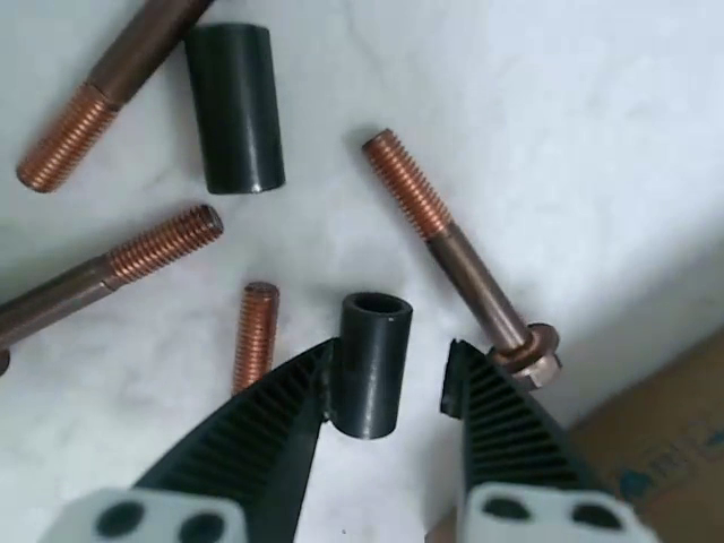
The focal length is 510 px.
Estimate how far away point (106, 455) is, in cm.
14.2
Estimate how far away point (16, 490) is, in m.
0.144
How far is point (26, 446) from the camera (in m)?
0.139
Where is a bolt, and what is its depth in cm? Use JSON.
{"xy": [458, 253], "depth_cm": 12.2}
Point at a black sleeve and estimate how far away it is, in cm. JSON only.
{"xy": [372, 363], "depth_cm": 12.2}
